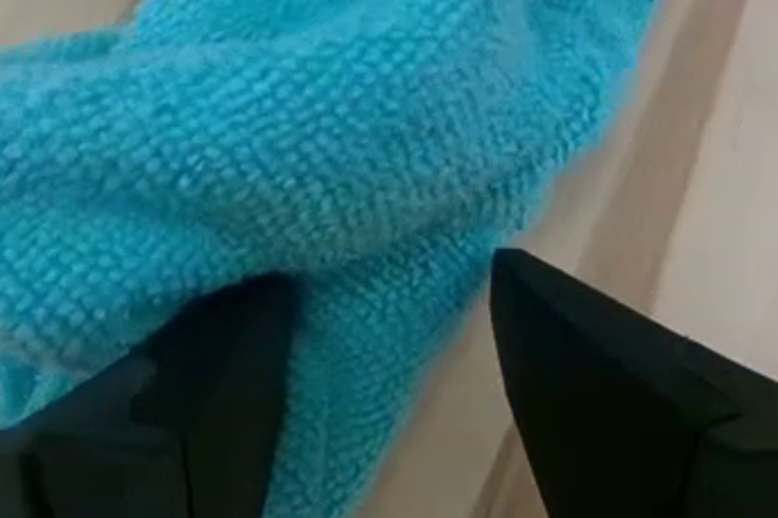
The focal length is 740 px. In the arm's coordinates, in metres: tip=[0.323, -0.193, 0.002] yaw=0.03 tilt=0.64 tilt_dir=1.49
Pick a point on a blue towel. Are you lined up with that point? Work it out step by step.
Blue towel: at (290, 127)
Spot straight below the gripper: (383, 284)
Error right in the image ≈ -0.016 m
Error up in the image ≈ 0.014 m
Image right, in the arm's axes = (cos(yaw), sin(yaw)) = (cos(0.03), sin(0.03)) = (1.000, 0.030)
Image up, in the arm's axes = (-sin(yaw), cos(yaw)) = (-0.030, 1.000)
Move = error right × image right + error up × image up = -0.016 × (1.000, 0.030) + 0.014 × (-0.030, 1.000) = (-0.016, 0.014) m
Goal = tip + move = (0.323, -0.193) + (-0.016, 0.014) = (0.307, -0.179) m
Distance to move = √((-0.016)² + 0.014²) = 0.021 m
Lined up (within 0.02 m)? 0.021 ≥ 0.02, so no
